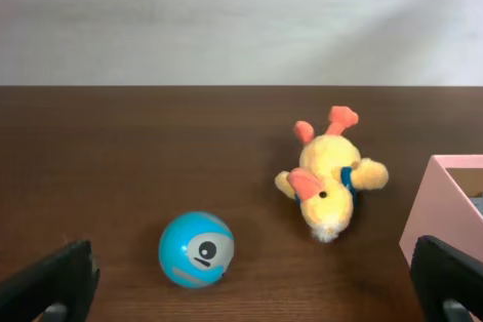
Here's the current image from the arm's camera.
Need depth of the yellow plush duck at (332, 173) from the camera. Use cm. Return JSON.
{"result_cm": 32.7}
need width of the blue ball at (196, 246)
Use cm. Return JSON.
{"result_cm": 5.5}
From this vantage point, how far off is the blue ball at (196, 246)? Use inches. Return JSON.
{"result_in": 9.4}
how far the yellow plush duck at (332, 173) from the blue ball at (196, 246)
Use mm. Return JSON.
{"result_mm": 153}
